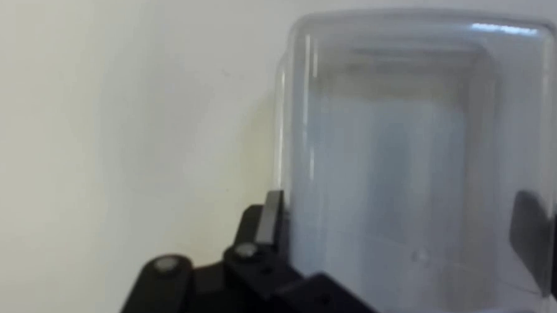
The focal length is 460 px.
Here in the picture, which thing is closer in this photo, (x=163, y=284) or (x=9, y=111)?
(x=163, y=284)

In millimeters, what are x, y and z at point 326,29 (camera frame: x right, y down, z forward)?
(22, -57, 203)

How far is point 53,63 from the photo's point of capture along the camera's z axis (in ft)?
0.760

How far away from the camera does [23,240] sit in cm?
23.9

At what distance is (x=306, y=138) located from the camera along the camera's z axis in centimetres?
21.0

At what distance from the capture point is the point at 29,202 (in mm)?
237

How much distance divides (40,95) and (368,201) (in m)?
0.167

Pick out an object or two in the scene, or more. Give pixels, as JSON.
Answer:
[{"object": "clear bowl", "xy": [401, 139]}]

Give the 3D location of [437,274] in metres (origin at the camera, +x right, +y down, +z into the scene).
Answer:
(0.073, 0.054, 0.204)

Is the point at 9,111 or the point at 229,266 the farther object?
the point at 9,111

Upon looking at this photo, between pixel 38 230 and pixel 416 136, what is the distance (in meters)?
0.190

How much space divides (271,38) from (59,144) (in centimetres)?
11.6

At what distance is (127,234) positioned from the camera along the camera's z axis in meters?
0.230

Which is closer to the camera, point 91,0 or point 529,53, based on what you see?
point 529,53

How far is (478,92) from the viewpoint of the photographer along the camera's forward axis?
19.5 centimetres

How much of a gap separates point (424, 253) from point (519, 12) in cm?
11.7

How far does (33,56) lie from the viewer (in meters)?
0.233

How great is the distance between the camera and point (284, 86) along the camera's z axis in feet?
0.704
